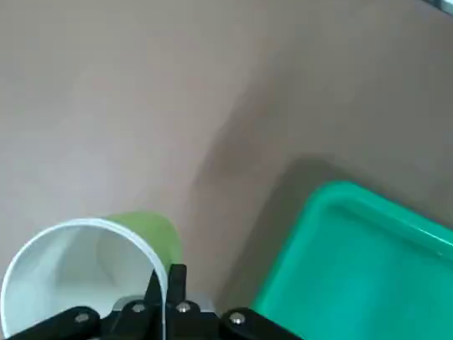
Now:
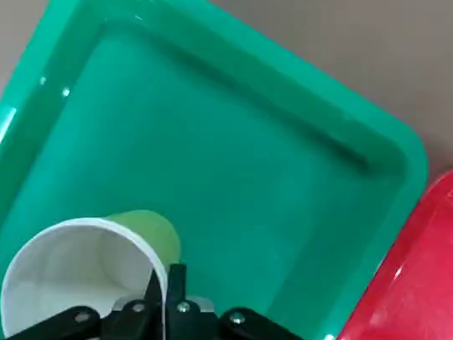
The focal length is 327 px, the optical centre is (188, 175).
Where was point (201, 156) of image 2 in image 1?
[368, 276]
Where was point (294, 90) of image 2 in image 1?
[436, 243]
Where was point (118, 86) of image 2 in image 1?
[318, 237]
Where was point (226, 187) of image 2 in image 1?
[384, 294]
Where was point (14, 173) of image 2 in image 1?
[259, 293]
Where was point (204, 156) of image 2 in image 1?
[370, 276]
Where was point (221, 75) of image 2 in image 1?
[382, 228]
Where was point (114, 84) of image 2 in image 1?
[315, 236]
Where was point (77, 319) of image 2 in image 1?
on the gripper
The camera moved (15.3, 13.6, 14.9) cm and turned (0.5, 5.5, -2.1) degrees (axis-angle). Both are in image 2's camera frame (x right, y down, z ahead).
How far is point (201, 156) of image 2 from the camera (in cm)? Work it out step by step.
Same point in image 1: (368, 276)
Lens distortion: small
Without the rotation = (368, 276) rotated by (-0.5, -5.5, 2.1) degrees = (326, 280)
Shift in x = 326 − 201 = 125 px
Pixels from centre = 326 − 188 = 138 px
Depth = (focal length × move right − pixels from centre × move ahead) / shift = (327 × 15.3 − 138 × 14.9) / 125 = (5003.1 − 2056.2) / 125 = 2946.9 / 125 = 23.6 cm
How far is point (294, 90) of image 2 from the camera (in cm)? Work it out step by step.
Same point in image 1: (436, 243)
Lens distortion: small
Without the rotation = (436, 243) rotated by (-0.5, -5.5, 2.1) degrees = (388, 250)
Shift in y = 250 − 90 = 160 px
Pixels from centre = 250 − 175 = 75 px
Depth = (focal length × move down − pixels from centre × move ahead) / shift = (327 × 13.6 − 75 × 14.9) / 160 = (4447.2 − 1117.5) / 160 = 3329.7 / 160 = 20.8 cm
